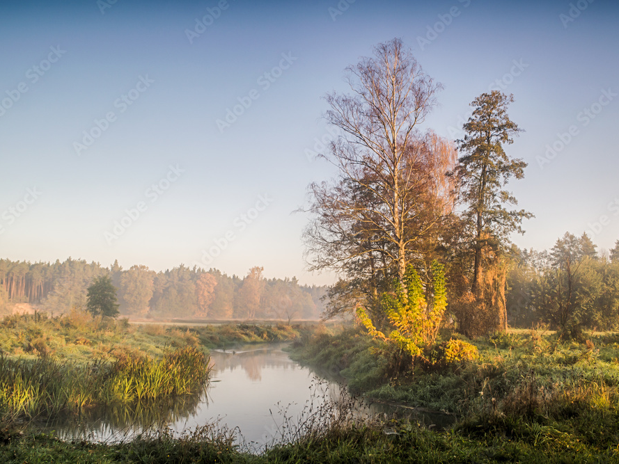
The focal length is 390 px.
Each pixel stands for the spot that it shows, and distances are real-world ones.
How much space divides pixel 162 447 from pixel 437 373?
863 cm

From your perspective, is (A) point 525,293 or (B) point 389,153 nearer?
(B) point 389,153

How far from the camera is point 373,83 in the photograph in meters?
16.3

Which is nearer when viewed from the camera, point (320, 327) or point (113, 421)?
point (113, 421)

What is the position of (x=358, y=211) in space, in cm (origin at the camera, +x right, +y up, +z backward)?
(228, 93, -1820)

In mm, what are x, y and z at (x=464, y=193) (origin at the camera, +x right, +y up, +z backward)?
(7976, 1979, -20526)

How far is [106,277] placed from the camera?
35.9 metres

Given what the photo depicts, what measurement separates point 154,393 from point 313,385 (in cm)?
599

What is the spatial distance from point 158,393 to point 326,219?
10187 mm

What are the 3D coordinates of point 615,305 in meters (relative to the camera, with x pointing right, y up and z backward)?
(21.12, -5.11, -27.83)

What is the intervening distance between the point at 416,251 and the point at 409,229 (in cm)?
148

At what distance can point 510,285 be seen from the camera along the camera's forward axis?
3320 cm

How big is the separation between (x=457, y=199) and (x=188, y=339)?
2113 cm

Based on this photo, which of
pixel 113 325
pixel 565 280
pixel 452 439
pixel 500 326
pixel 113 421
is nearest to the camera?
pixel 452 439

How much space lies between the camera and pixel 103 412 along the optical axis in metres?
10.6

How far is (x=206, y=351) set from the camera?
25895mm

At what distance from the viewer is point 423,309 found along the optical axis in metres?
13.0

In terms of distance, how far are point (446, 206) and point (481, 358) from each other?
40.9 feet

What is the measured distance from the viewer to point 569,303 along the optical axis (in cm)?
1738

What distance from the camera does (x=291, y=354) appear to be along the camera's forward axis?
91.0 feet

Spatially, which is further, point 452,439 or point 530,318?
point 530,318

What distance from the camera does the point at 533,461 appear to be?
5.49 metres

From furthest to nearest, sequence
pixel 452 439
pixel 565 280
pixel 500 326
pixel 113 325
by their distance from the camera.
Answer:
pixel 565 280 → pixel 113 325 → pixel 500 326 → pixel 452 439
